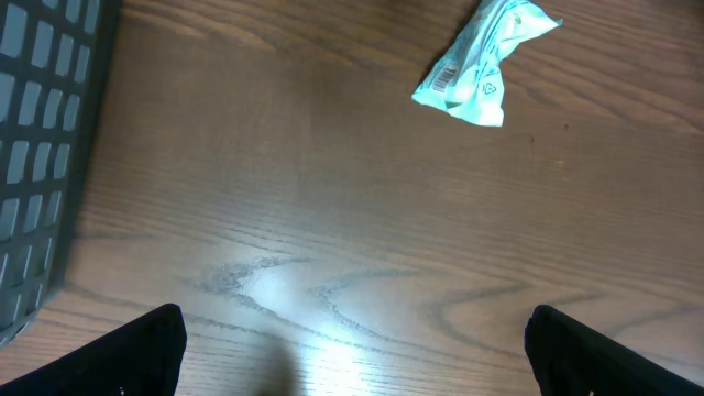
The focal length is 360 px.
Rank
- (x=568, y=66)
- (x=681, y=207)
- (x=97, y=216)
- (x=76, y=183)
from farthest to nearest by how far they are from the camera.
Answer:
1. (x=681, y=207)
2. (x=568, y=66)
3. (x=97, y=216)
4. (x=76, y=183)

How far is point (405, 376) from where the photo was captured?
35.6 cm

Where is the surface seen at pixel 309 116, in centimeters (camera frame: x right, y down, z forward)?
(-4.1, -7.5, 32.4)

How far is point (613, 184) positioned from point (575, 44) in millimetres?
145

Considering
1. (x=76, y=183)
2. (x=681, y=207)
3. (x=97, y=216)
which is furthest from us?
(x=681, y=207)

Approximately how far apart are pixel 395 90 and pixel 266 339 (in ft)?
0.863

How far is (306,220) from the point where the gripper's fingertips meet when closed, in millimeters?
241

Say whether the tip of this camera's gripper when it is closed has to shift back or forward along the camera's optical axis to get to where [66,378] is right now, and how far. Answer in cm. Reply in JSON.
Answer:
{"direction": "back", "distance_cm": 3.6}

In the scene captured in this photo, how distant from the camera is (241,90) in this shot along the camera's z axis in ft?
1.036

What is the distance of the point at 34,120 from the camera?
21.7 centimetres

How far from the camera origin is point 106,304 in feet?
1.048

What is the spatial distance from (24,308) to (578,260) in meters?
0.482

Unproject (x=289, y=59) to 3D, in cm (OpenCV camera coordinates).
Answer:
(-5.8, -12.4, 31.8)

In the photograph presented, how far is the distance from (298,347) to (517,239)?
0.239 metres

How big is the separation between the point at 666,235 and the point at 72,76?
1.815 ft

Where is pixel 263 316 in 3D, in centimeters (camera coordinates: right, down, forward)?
(-8.6, 11.0, 33.6)

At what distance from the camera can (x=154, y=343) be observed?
0.271ft

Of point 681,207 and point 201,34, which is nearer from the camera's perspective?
point 201,34

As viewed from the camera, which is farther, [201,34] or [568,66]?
[568,66]

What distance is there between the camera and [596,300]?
0.371 m

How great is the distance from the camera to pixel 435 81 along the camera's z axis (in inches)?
12.16

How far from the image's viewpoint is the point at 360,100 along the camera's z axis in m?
0.327

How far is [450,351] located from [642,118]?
307mm

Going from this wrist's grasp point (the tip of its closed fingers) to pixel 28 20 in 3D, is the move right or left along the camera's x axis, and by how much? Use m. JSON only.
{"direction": "left", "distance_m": 0.177}

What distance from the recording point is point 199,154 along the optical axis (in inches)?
12.47

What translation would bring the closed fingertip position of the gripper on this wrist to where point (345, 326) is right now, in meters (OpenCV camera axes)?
(-0.008, 0.089, 0.250)

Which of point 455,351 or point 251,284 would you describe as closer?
point 251,284
